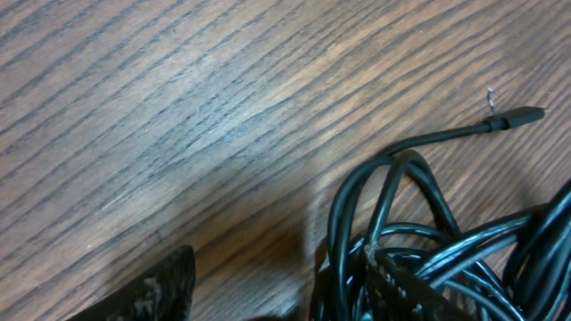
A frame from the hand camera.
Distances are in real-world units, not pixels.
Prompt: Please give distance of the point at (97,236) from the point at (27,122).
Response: 5.2 cm.

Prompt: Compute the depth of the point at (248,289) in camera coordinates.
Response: 12.0 cm.

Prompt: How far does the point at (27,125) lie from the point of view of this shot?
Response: 11.1 cm.

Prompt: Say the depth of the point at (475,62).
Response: 14.8 cm.

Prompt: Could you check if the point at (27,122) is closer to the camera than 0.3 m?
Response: Yes.

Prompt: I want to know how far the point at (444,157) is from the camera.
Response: 14.1 cm.

